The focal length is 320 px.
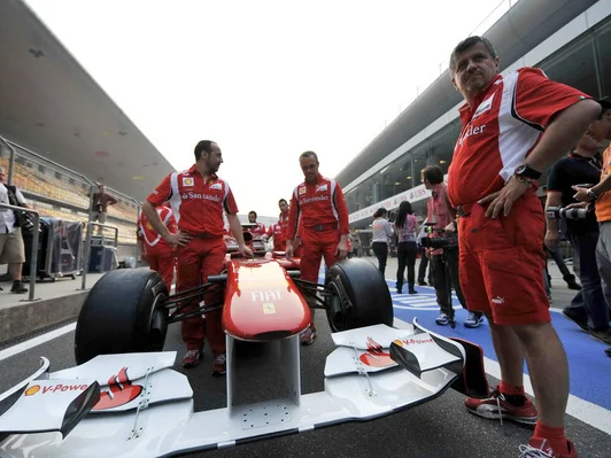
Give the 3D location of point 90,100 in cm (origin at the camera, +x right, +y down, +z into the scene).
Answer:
(-690, -412, 1040)

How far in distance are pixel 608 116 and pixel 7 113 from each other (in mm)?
15677

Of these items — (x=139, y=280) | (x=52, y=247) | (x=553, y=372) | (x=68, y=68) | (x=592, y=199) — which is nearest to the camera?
(x=553, y=372)

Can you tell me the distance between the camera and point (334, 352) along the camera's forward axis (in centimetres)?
156

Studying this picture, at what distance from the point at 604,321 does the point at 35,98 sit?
46.3 feet

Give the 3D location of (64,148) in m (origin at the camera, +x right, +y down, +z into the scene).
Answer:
(-11.07, -3.70, 14.94)

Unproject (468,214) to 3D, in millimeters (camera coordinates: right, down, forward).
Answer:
(773, -71, 1523)

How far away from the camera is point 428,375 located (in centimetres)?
143

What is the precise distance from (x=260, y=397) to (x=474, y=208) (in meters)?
1.52

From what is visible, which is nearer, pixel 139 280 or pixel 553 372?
pixel 553 372

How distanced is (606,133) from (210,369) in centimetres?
343

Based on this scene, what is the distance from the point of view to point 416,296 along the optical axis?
547cm

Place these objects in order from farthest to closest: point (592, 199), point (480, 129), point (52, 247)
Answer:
point (52, 247) → point (592, 199) → point (480, 129)

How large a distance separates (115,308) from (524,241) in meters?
2.00

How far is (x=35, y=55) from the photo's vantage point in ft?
26.1

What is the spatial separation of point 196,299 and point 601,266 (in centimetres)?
318

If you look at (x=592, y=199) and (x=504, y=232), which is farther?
(x=592, y=199)

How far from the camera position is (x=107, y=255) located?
9.14 m

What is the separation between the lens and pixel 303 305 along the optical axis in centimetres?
155

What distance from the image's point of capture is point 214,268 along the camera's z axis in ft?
9.08

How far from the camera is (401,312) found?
4166mm

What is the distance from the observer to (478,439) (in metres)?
1.38

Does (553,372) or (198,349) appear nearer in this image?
(553,372)
